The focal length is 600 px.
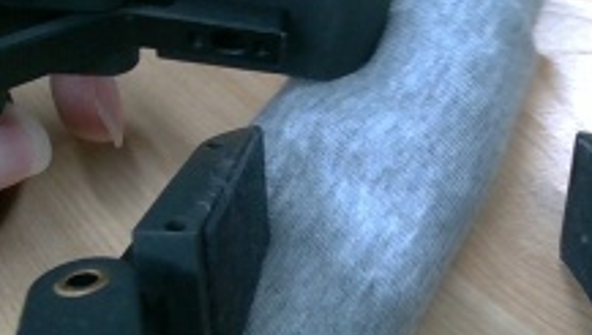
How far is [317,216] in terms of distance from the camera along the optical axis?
3.45 inches

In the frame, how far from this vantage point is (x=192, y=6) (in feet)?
0.312

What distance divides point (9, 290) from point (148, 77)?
0.215ft

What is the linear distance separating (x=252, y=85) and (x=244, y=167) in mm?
78

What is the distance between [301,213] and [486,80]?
0.114 feet

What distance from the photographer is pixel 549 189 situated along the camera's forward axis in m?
0.108

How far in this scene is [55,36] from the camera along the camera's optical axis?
0.090 meters

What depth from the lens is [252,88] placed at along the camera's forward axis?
0.501 feet

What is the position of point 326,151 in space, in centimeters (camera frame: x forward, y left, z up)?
(8.9, -0.5, 0.2)

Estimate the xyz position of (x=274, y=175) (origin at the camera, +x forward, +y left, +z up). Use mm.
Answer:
(92, 3, -1)

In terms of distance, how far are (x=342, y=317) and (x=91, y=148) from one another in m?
0.110

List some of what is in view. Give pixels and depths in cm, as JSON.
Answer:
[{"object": "folded grey cloth", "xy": [405, 167], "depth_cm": 8.6}]

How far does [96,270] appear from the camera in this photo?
6.5cm

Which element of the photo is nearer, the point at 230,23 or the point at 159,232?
the point at 159,232

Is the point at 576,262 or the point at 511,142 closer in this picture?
the point at 576,262

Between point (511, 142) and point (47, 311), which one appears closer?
point (47, 311)

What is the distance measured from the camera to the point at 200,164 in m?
0.080

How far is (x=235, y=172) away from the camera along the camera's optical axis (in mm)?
77
